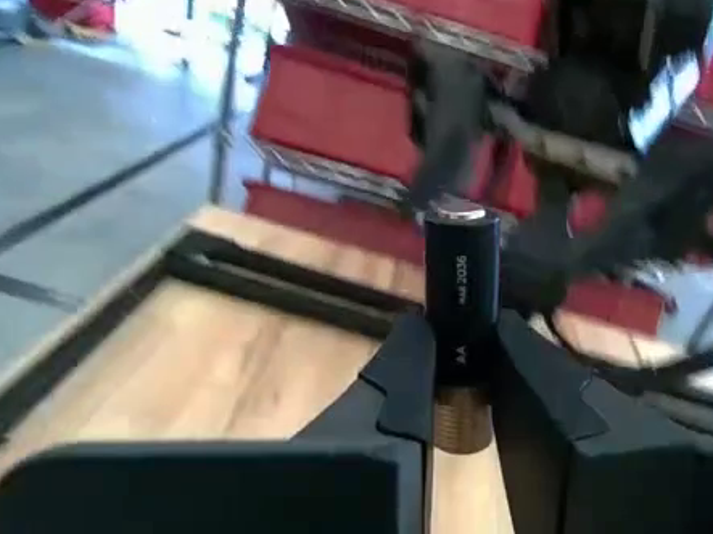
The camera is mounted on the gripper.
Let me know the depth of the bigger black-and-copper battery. The range from the camera to the bigger black-and-copper battery is 91mm.
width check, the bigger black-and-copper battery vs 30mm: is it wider No.
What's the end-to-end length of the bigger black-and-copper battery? At full length, the bigger black-and-copper battery measures close to 33mm.
